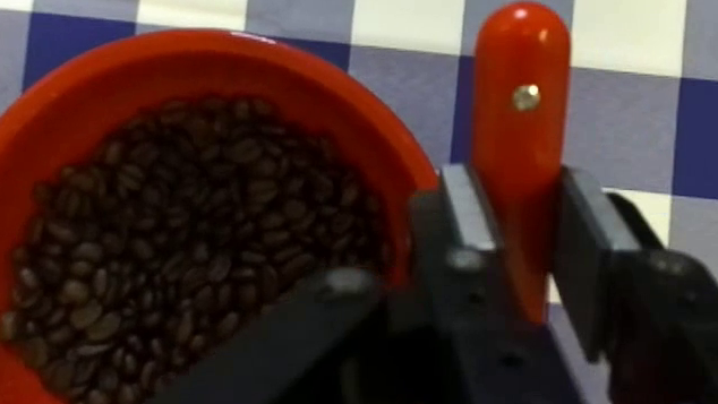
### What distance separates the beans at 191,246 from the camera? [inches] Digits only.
11.8

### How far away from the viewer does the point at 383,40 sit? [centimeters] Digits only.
30.8

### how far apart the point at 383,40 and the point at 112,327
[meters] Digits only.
0.141

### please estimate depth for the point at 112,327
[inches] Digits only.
11.4

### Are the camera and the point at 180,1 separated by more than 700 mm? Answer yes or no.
No

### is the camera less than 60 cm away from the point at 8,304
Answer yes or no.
Yes

